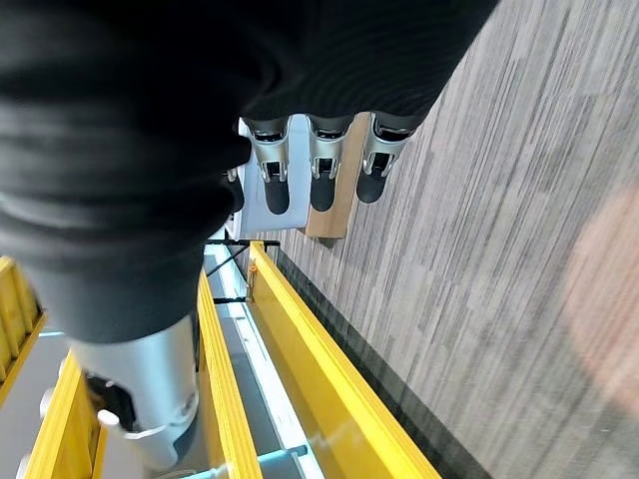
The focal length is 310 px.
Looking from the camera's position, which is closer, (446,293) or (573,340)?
(573,340)

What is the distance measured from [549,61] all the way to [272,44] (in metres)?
0.66

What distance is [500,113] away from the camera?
579mm

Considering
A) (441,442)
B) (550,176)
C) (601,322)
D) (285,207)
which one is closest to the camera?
(285,207)

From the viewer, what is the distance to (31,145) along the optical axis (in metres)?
0.04

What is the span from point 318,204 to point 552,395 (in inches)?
22.99

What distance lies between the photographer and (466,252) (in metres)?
0.65

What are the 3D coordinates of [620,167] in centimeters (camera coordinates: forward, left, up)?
(43.5, -44.0, 12.2)

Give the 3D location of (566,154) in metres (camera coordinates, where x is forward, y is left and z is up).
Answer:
(0.491, -0.408, 0.157)

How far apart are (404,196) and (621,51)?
433 mm

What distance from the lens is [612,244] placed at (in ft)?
1.47

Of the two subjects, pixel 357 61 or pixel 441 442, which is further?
pixel 441 442

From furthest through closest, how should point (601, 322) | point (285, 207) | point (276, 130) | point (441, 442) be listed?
point (441, 442)
point (601, 322)
point (285, 207)
point (276, 130)

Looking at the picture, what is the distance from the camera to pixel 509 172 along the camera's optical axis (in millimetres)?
568

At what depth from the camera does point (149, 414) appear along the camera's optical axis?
0.07 metres

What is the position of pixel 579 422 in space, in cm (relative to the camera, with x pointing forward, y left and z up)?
(48.8, -43.0, -26.3)

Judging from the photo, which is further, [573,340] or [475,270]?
[475,270]

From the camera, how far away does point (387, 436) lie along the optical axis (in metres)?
0.62

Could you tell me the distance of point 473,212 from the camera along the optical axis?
24.91 inches

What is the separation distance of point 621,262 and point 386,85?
0.56 metres

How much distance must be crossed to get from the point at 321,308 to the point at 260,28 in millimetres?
1140

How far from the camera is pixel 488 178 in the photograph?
602 mm

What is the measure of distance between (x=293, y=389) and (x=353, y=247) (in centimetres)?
52.4
